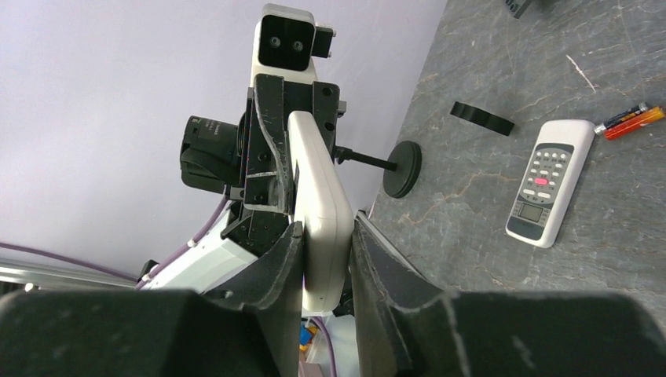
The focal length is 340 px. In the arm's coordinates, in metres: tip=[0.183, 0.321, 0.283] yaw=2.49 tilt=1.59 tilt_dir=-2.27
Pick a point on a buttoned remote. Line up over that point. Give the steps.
Buttoned remote: pixel (549, 181)
Going straight down, the gripper lands: right of the image
Gap right in the image ≈ -0.025 m
Gap up in the image ≈ 0.150 m
Image right, in the arm's axes = (cos(yaw), sin(yaw)) = (cos(2.49), sin(2.49)) = (-0.795, 0.606)
Image up, in the arm's axes = (-sin(yaw), cos(yaw)) = (-0.606, -0.795)
Move = gap right · image right + gap up · image up = -0.025 · (-0.795, 0.606) + 0.150 · (-0.606, -0.795) = (-0.071, -0.134) m
Target = tip + move = (0.183, 0.321) + (-0.071, -0.134) = (0.112, 0.187) m
Distance to move = √((-0.071)² + (-0.134)²) = 0.152 m
Lined up to begin with (within 0.02 m)? 0.152 ≥ 0.02, so no
